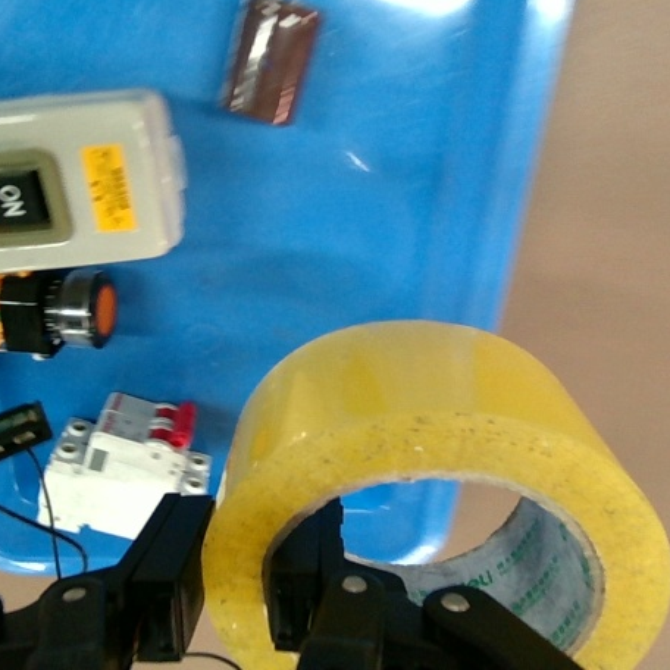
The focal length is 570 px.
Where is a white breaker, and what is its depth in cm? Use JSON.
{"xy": [119, 466], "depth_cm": 27.0}
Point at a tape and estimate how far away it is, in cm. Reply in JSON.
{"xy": [435, 406], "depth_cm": 11.1}
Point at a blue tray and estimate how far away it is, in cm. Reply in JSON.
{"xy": [420, 185], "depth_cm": 24.3}
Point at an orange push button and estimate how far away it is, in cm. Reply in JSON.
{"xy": [75, 307], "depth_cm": 23.7}
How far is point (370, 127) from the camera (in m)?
0.232
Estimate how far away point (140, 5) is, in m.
0.212
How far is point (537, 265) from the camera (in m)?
0.261
